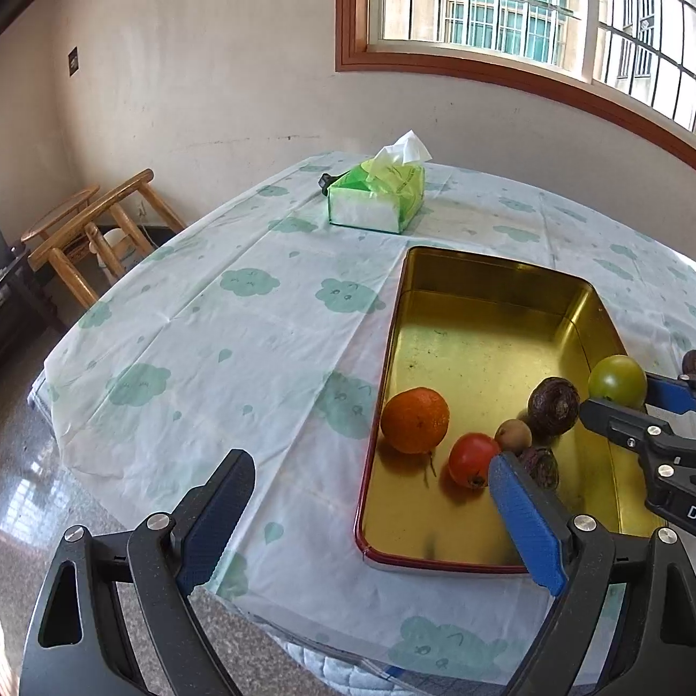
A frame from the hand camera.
<question>A crop window starts centred on the image; to move it farther from the dark wrinkled fruit at (554, 402), should it slide right or left?</question>
<answer>left</answer>
<question>In a pixel editor, which arrow, left or right, would you hold to drag a marker placed on the green tomato at (617, 378) over to the orange at (415, 419)?</question>
<answer>left</answer>
